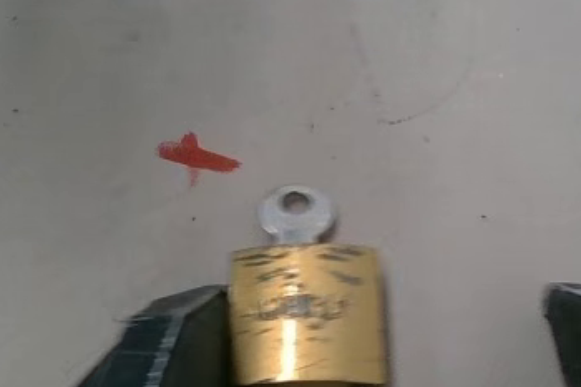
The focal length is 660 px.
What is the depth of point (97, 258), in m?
0.112
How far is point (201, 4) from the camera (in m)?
0.143
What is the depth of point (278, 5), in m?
0.142
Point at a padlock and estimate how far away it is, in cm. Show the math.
Location: (304, 293)
Endpoints: (235, 356), (384, 346)
Size in the image = √((384 − 235)² + (356 − 346)²) = 149 px
Actual size ≈ 2.3 cm
Distance = focal length × actual size ÷ size in the image = 660 × 2.3 ÷ 149 = 10.2 cm
